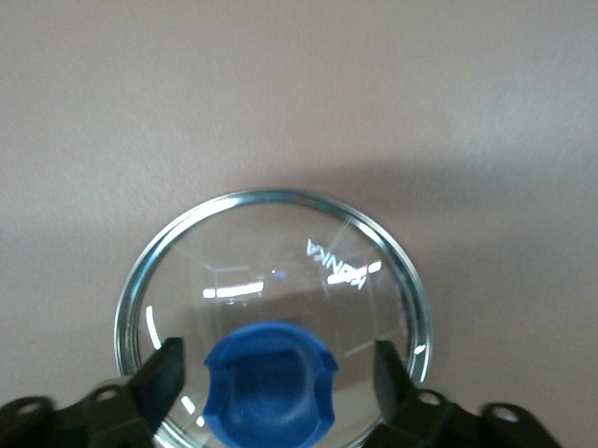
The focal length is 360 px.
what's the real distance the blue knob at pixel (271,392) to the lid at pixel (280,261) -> 6.9 centimeters
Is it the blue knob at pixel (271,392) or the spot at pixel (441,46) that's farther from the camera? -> The spot at pixel (441,46)
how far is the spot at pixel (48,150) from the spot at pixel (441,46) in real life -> 21.6 centimeters
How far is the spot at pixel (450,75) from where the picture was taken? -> 19.2 centimeters
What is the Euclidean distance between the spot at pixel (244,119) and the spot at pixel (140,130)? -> 5.5 centimeters
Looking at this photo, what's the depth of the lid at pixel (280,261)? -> 20.1 centimeters
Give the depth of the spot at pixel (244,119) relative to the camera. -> 19.2 centimeters
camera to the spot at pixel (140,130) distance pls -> 19.1 centimeters
